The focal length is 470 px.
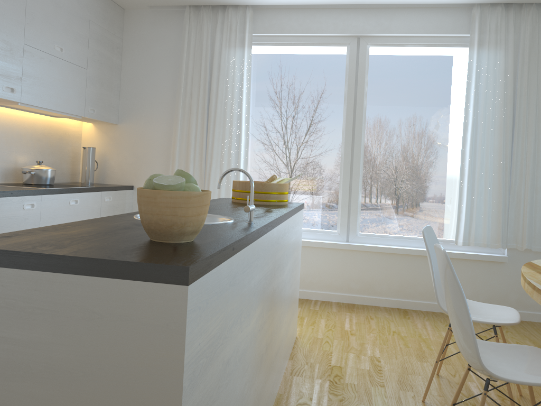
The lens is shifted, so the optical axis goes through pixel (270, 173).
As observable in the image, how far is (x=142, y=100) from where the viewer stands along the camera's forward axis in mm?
4635

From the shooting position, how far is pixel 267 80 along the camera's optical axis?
452cm

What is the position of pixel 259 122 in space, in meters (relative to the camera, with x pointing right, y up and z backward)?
(-0.10, 0.49, -4.53)

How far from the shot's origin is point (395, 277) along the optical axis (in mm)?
4213

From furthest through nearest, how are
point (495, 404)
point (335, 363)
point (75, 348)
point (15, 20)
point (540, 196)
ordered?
1. point (540, 196)
2. point (15, 20)
3. point (335, 363)
4. point (495, 404)
5. point (75, 348)

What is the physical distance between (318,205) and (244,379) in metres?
2.91

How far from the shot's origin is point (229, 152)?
4.38 meters

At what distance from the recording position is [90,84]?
13.6ft

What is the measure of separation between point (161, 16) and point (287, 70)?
1.36 metres

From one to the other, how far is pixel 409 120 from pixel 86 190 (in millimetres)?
2886

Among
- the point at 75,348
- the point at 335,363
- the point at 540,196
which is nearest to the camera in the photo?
the point at 75,348

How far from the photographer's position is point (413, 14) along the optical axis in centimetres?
421

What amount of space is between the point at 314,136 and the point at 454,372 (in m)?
2.34

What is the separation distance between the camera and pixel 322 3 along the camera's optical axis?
4222 mm

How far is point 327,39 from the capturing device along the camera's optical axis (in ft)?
14.4

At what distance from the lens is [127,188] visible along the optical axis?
4521mm

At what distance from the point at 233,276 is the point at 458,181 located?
11.1 feet

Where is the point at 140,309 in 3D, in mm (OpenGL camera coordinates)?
(-274, -286, -982)

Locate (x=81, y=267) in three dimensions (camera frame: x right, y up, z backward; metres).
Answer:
(-0.41, -0.20, -1.01)

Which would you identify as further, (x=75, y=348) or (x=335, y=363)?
(x=335, y=363)

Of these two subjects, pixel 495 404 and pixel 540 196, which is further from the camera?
pixel 540 196

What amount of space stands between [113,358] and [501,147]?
3.81m

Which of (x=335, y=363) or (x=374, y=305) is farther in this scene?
(x=374, y=305)
